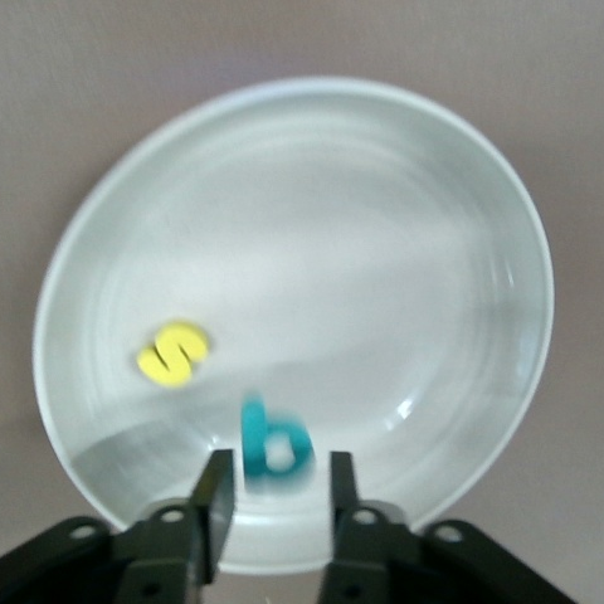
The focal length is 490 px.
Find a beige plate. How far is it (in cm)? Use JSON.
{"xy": [501, 240], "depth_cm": 20.0}
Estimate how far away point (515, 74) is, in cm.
19.4
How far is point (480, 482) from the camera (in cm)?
26.5
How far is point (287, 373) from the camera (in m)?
0.20
